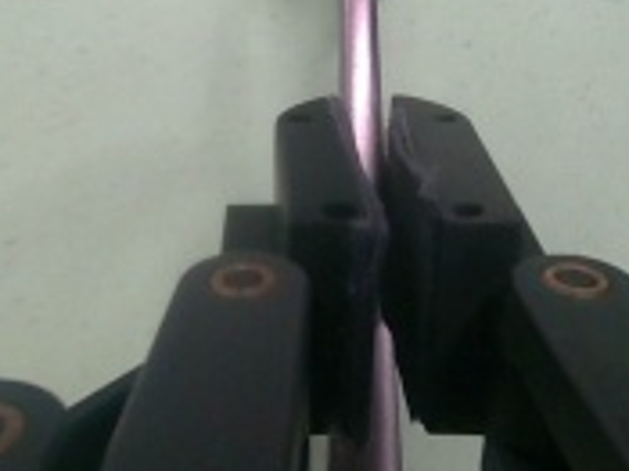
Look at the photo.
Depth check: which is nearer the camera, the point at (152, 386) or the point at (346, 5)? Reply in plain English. The point at (152, 386).
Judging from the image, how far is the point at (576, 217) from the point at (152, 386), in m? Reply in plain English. approx 0.088 metres
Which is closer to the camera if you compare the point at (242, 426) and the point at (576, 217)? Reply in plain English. That's the point at (242, 426).
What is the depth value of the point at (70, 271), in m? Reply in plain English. 0.117 metres or so.
